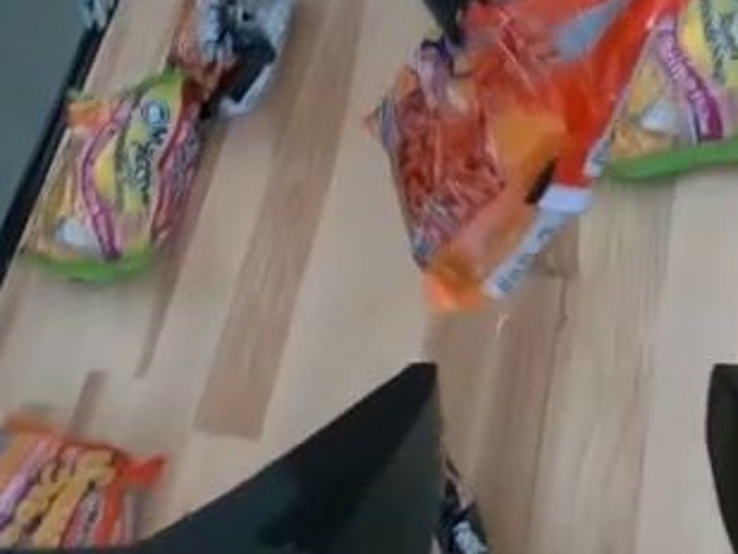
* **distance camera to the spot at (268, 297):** 19.9 inches
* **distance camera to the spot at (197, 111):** 21.6 inches
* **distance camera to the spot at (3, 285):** 23.5 inches
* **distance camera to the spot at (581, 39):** 8.6 inches
